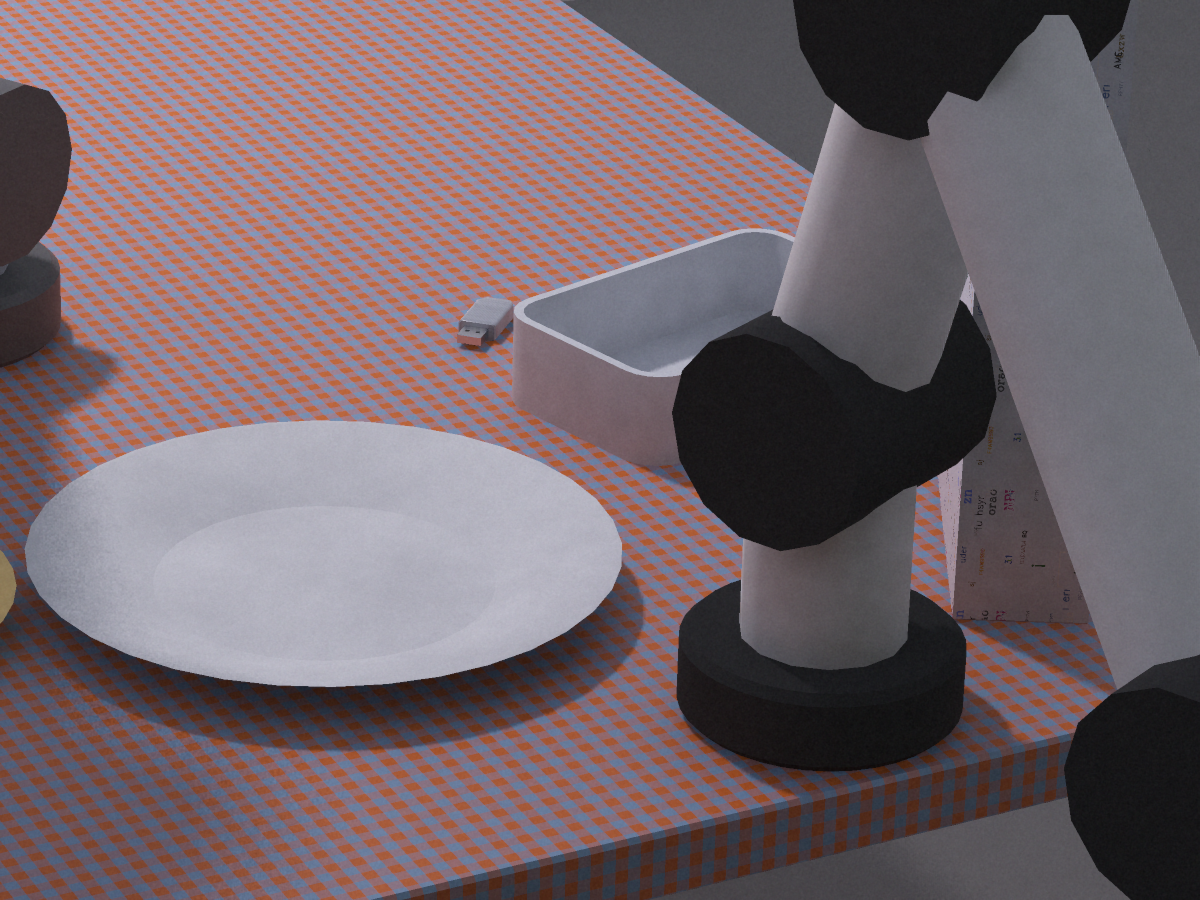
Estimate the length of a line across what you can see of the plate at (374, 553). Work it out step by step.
Real span ≈ 25.2 cm
Opposite edges: (25, 553), (621, 553)
Span in the image = 621 - 25 = 596 px
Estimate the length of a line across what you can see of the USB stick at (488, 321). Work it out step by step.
Real span ≈ 2.2 cm
Opposite edges: (461, 318), (507, 324)
Span in the image = sqrt((507 - 461)^2 + (324 - 318)^2) = 46 px
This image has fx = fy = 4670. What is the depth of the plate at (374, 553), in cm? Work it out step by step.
Depth = focal length * real span / span in the image = 4670 * 25.2 / 596 = 197.5 cm
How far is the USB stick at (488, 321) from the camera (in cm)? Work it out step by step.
Depth = focal length * real span / span in the image = 4670 * 2.2 / 46 = 223.3 cm
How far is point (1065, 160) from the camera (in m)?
1.684
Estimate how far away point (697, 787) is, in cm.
184.3
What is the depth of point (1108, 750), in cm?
161.9
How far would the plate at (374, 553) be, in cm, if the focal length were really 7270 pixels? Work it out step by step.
Depth = focal length * real span / span in the image = 7270 * 25.2 / 596 = 307.4 cm
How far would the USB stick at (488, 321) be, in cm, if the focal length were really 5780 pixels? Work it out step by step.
Depth = focal length * real span / span in the image = 5780 * 2.2 / 46 = 276.4 cm
